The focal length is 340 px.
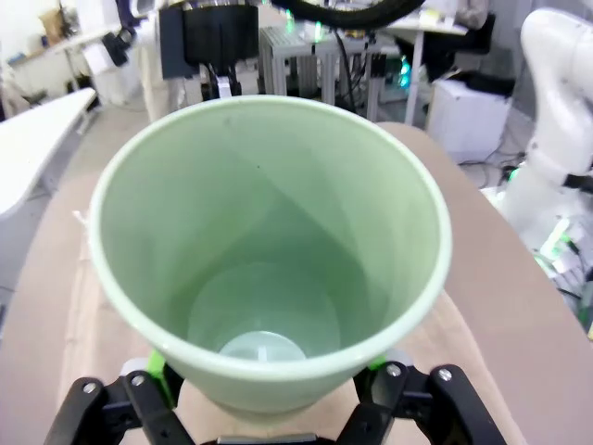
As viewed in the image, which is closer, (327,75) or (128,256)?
(128,256)

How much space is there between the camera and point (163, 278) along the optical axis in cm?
11.6

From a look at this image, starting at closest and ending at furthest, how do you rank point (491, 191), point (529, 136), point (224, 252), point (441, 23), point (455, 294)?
point (224, 252) → point (455, 294) → point (491, 191) → point (441, 23) → point (529, 136)

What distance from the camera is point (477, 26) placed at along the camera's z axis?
1.685 m

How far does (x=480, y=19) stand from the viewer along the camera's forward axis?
5.416 feet

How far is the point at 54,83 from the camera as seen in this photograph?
2797 mm

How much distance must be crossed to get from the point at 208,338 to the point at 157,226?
0.076 metres

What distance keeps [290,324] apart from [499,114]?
7.072 ft

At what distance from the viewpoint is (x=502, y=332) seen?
252 millimetres

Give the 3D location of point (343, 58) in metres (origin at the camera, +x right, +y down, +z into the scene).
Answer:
(0.279, -0.889, 1.583)

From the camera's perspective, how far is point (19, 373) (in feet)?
0.754

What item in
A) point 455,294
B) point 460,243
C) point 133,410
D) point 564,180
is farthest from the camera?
point 564,180

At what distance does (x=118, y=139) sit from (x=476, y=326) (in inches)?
111.48

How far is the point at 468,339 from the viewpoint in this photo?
9.32 inches

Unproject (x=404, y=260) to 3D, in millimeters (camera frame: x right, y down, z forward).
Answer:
(36, 10, 100)

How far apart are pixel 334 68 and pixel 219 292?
1.779m

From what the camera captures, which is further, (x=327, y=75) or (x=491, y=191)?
(x=327, y=75)

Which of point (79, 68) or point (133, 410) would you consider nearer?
point (133, 410)

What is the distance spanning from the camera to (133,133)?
2509 mm

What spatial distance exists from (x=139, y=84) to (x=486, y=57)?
12.380ft

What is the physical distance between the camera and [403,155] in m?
0.095

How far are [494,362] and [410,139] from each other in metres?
0.358

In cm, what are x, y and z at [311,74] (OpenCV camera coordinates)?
(15.4, -107.3, 215.8)
